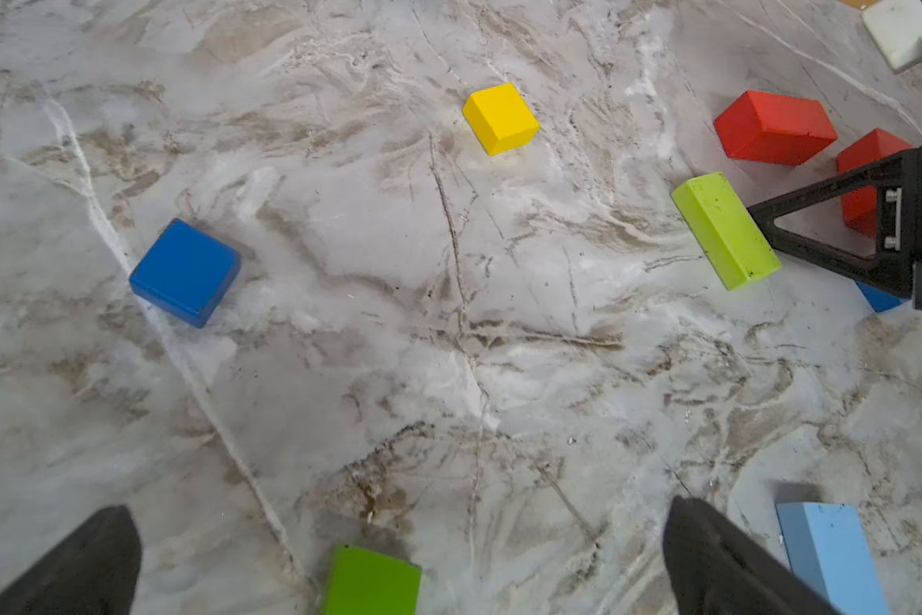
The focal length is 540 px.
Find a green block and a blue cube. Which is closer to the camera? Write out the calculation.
Green block: pixel (366, 608), depth ≈ 17.4 cm
Blue cube: pixel (184, 271), depth ≈ 20.8 cm
Compare the depths: 17.4 < 20.8
Closer: green block
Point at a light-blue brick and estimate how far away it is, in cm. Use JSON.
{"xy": [832, 558], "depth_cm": 22.3}
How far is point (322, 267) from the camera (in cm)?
23.9
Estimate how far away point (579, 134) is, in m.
0.320
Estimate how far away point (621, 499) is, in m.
0.227
